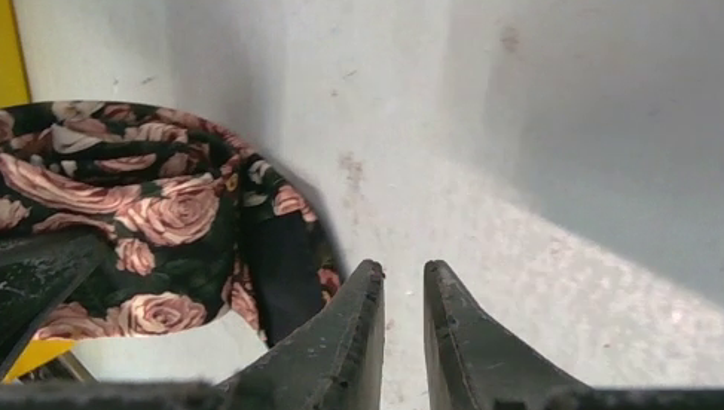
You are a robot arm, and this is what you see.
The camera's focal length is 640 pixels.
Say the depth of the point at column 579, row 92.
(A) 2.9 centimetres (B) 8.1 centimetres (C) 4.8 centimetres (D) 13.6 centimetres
D
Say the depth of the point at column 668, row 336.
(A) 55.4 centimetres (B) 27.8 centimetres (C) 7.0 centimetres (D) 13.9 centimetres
D
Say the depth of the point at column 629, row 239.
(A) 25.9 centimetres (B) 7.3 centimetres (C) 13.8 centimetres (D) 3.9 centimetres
C
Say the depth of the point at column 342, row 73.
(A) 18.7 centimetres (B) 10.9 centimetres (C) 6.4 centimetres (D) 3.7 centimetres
A
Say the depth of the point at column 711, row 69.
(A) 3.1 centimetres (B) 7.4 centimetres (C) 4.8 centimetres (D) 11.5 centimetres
D
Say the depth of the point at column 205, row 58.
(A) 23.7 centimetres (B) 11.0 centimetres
A
